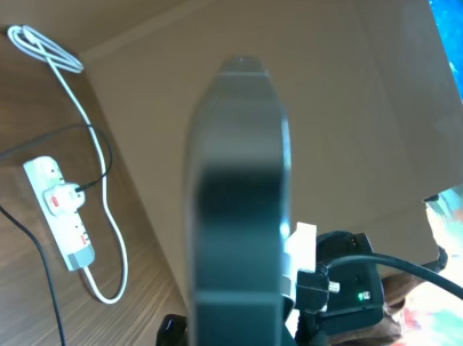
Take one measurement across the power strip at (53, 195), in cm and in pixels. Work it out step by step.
Physical span ≈ 20.1 cm
Edges: (37, 157), (83, 266)
Span in the image = √((83 - 37)² + (266 - 157)²) = 118 px
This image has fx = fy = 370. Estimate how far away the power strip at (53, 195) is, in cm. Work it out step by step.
Distance = focal length × physical span / span in the image = 370 × 20.1 / 118 = 63.0 cm
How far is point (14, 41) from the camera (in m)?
0.69
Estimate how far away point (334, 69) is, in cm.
81.2
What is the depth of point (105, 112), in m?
0.92
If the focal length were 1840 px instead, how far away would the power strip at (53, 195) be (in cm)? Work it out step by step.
Distance = focal length × physical span / span in the image = 1840 × 20.1 / 118 = 313.4 cm
